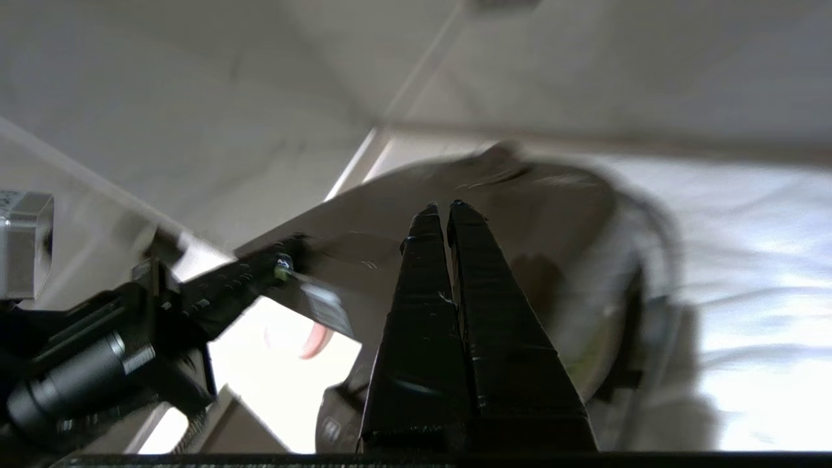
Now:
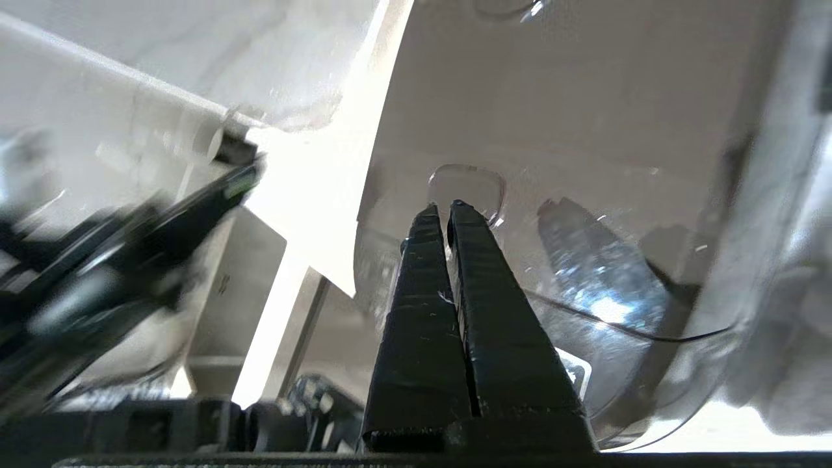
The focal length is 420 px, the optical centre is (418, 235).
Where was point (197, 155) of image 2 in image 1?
[115, 242]
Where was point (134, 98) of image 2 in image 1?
[69, 180]
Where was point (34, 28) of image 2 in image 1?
[43, 149]
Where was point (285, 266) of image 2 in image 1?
hidden
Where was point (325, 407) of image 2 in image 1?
out of view
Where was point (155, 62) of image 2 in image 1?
[141, 189]
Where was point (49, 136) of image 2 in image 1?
out of view
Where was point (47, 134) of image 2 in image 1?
out of view
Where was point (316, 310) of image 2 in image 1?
[217, 433]
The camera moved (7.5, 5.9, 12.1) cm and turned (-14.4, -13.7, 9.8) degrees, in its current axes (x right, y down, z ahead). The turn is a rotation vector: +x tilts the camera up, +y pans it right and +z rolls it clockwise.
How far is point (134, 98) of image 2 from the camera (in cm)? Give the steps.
Same point in image 1: (69, 180)
Lens distortion: small
With the camera's turn undone = (69, 180) rotated by (14.4, 13.7, -9.8) degrees = (190, 132)
Disparity in x = 190 − 134 = 56 px
Pixels from centre = 190 − 418 = -228 px
Depth = (focal length × move right − pixels from centre × move ahead) / disparity = (420 × 7.5 − (-228) × 12.1) / 56 = (3150 − (-2758.8)) / 56 = 5908.8 / 56 = 105.5 cm
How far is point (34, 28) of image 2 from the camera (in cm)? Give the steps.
Same point in image 1: (43, 149)
Lens distortion: small
With the camera's turn undone = (43, 149) rotated by (14.4, 13.7, -9.8) degrees = (162, 108)
Disparity in x = 162 − 34 = 128 px
Pixels from centre = 162 − 418 = -256 px
Depth = (focal length × move right − pixels from centre × move ahead) / disparity = (420 × 7.5 − (-256) × 12.1) / 128 = (3150 − (-3097.6)) / 128 = 6247.6 / 128 = 48.8 cm
